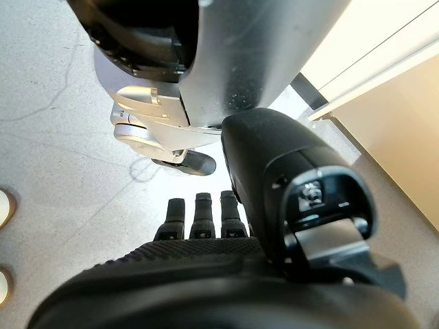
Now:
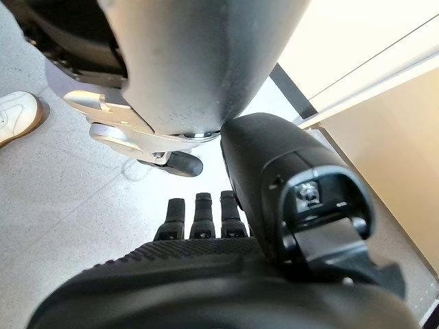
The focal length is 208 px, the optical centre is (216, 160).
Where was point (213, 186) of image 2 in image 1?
[227, 183]
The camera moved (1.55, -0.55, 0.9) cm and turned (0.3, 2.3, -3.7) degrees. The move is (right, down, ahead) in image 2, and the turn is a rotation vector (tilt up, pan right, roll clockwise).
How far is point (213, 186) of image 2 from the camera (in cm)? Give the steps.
Match in image 1: (227, 183)
Lens distortion: small
With the camera's turn undone = (227, 183) rotated by (-0.3, -2.3, 3.7) degrees = (217, 184)
Disparity in x = 217 - 213 = 4 px, too small to triangulate
Depth by eye ≈ 78.4 cm
